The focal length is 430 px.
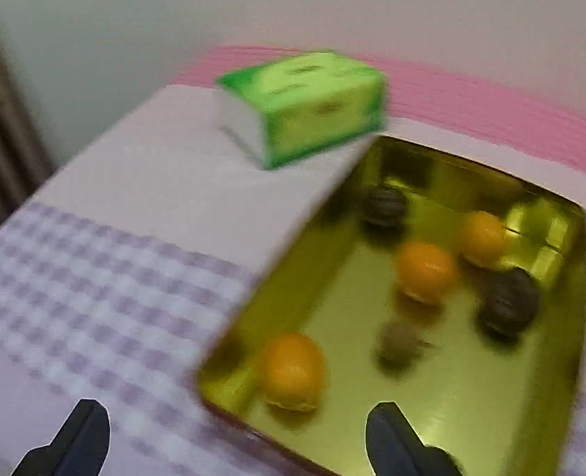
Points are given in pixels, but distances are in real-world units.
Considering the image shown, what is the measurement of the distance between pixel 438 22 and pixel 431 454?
521 millimetres

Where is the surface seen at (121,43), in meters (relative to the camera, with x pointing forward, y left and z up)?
(0.691, 0.300, 0.370)

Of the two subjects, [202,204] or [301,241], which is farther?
[202,204]

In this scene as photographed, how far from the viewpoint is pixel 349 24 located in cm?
52.2

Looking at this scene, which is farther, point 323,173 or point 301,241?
point 323,173

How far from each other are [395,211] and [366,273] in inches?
1.92

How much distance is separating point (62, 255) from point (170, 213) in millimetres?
96

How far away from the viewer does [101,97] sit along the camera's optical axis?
2.674 feet

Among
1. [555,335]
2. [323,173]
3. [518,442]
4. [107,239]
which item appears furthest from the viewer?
[323,173]

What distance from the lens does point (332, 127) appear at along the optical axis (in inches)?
14.79

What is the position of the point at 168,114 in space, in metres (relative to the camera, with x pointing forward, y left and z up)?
(0.466, 0.138, 0.145)

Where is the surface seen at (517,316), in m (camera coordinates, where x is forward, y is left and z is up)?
(0.228, -0.135, -0.042)

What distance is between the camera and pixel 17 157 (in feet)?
3.183

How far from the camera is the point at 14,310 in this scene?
0.912 feet

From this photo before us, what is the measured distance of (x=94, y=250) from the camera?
12.42 inches

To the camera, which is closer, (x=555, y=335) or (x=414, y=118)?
(x=555, y=335)

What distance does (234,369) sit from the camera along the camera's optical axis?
0.221m

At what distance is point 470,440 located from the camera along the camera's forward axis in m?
0.200

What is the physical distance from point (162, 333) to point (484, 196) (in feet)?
0.817

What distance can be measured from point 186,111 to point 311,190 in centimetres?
20.7

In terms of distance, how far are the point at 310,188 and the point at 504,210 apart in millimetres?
157

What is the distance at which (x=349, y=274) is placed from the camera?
28.4 centimetres

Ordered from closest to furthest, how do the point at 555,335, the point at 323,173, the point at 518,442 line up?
1. the point at 518,442
2. the point at 555,335
3. the point at 323,173
